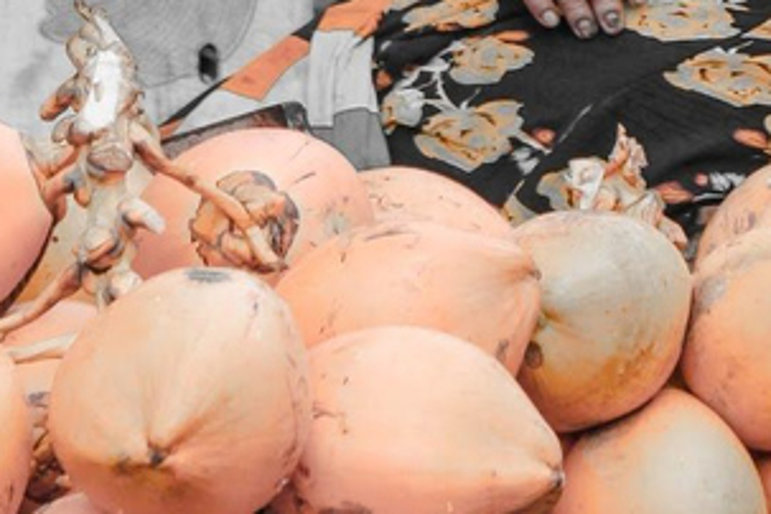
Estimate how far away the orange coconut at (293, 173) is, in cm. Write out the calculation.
Edge pixels: (136, 239), (371, 217)
Actual size ~ 12.7 cm
Size in pixels = sqrt((371 - 136)**2 + (239 - 217)**2) = 236 px
Focal length ~ 8250 px
Depth = focal length * actual size / size in pixels = 8250 * 12.7 / 236 = 444.0 cm
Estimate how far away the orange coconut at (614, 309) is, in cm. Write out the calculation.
Edge pixels: (589, 210), (589, 430)
Actual size ~ 11.7 cm
Size in pixels = 430 - 210 = 220 px
Depth = focal length * actual size / size in pixels = 8250 * 11.7 / 220 = 438.8 cm
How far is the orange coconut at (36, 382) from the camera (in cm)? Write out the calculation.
Edge pixels: (65, 300), (31, 501)
Actual size ~ 10.7 cm
Size in pixels = sqrt((65 - 31)**2 + (501 - 300)**2) = 204 px
Depth = focal length * actual size / size in pixels = 8250 * 10.7 / 204 = 432.7 cm
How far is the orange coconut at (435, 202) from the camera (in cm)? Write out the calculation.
Edge pixels: (369, 204), (510, 222)
Actual size ~ 7.8 cm
Size in pixels = sqrt((510 - 369)**2 + (222 - 204)**2) = 142 px
Depth = focal length * actual size / size in pixels = 8250 * 7.8 / 142 = 453.2 cm
